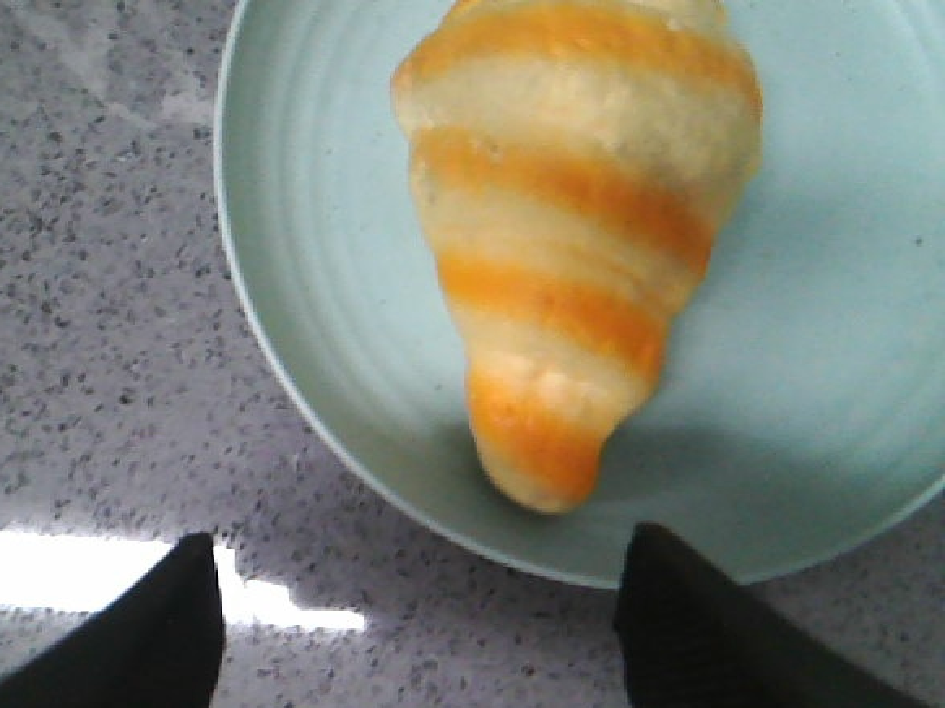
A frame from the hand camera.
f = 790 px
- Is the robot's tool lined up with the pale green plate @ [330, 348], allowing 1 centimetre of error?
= No.
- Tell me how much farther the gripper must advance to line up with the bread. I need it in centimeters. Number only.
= 6.4
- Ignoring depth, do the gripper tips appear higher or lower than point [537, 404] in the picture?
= Lower.
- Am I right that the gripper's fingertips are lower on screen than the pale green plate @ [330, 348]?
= Yes.
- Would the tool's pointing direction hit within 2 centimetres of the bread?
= No.
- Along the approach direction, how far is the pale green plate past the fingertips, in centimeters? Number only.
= 8.8
